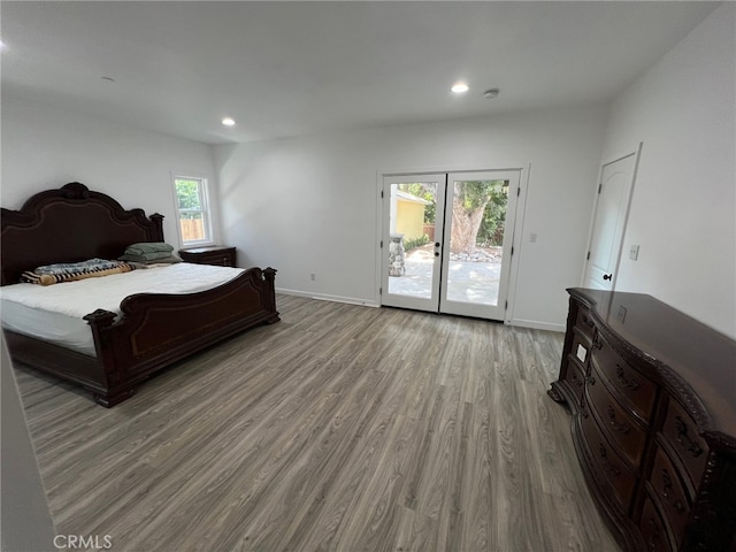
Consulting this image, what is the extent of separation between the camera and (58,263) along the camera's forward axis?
3.46 meters

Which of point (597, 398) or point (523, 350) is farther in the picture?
point (523, 350)

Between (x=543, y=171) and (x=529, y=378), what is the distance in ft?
7.55

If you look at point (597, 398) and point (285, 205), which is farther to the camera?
point (285, 205)

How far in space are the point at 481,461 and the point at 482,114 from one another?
3.49 metres

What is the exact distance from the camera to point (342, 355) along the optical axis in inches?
120

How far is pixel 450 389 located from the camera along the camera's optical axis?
2.50 metres

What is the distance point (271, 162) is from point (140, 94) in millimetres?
1977

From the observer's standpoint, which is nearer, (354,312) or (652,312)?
(652,312)

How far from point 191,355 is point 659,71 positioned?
14.9ft

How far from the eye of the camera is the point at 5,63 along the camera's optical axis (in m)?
2.38

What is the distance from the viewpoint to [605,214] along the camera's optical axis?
297cm

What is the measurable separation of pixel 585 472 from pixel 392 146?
379 centimetres

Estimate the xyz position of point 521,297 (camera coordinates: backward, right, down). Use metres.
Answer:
(-3.78, 1.91, 0.27)

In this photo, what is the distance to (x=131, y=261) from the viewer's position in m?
3.98

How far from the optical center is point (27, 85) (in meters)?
2.81

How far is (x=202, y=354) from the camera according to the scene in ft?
9.98

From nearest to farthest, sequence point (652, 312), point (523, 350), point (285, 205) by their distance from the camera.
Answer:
1. point (652, 312)
2. point (523, 350)
3. point (285, 205)

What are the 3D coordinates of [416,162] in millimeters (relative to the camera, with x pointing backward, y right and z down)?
(-3963, 638, -1480)

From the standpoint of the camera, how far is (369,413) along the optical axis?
86.8 inches

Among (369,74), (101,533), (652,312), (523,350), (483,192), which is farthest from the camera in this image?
(483,192)

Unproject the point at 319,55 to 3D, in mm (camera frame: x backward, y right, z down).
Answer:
(-2254, -363, -1636)

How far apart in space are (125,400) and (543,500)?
2841 millimetres
